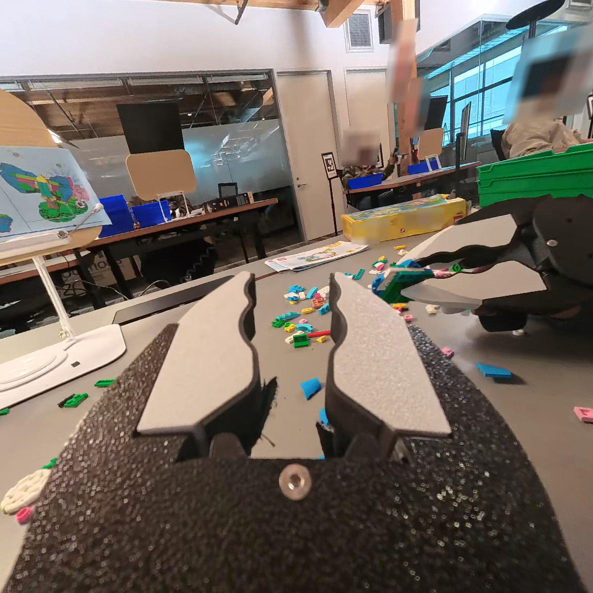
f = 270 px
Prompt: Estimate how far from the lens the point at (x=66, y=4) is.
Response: The depth is 2609mm.

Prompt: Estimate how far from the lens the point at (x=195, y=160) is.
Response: The depth is 3553mm.

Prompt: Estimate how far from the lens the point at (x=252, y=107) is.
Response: The depth is 3725mm.

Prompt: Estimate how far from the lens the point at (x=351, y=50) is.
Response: The depth is 4067mm.

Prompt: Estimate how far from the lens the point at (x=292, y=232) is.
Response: The depth is 4474mm.

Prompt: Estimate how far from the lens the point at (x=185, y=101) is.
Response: The depth is 3364mm.

